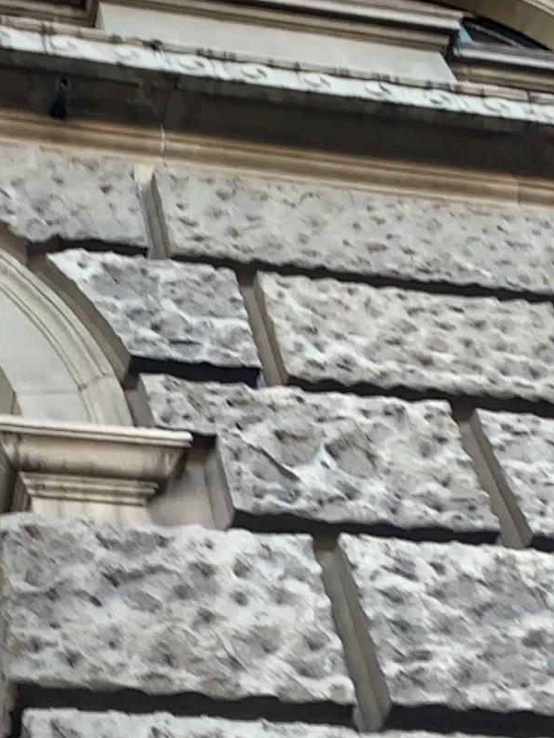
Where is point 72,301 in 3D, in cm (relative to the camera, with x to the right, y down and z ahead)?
(-49, -16, 353)

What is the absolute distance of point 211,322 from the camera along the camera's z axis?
3.58m

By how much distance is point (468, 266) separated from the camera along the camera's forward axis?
4120 mm

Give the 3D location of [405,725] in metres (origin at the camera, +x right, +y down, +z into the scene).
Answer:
(0.23, 0.64, 2.64)

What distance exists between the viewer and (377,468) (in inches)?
129

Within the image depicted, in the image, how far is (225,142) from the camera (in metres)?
4.42

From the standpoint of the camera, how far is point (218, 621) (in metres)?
2.73

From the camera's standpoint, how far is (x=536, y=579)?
121 inches

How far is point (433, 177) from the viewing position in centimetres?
452

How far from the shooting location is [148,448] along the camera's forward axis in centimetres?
312

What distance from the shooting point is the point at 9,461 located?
305 centimetres
